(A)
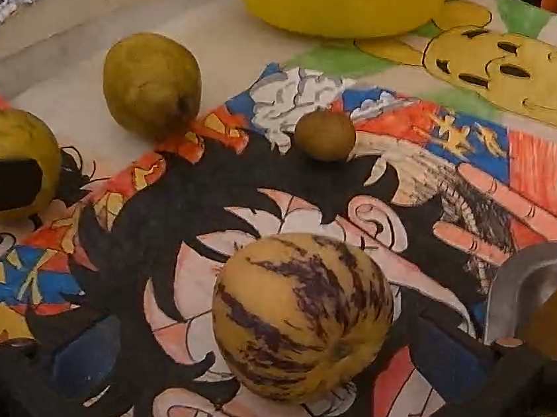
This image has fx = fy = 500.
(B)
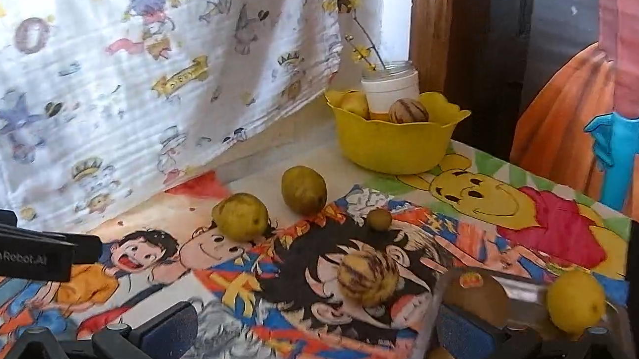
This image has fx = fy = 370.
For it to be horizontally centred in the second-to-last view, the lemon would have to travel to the right.
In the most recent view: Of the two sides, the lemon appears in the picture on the right.
